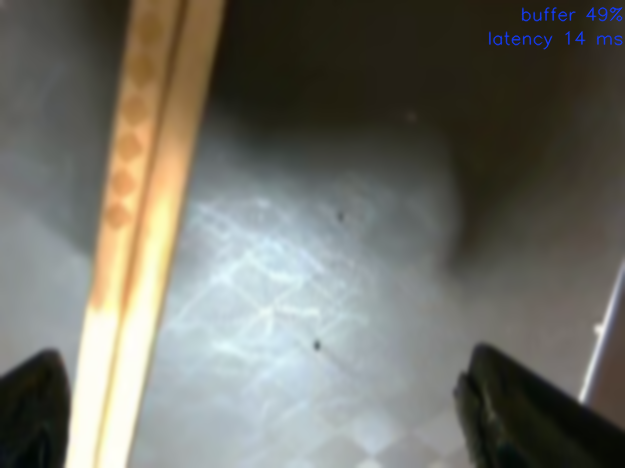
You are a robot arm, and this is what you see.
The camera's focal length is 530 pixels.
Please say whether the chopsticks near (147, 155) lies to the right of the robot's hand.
No
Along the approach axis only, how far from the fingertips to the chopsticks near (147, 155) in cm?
2.4 cm
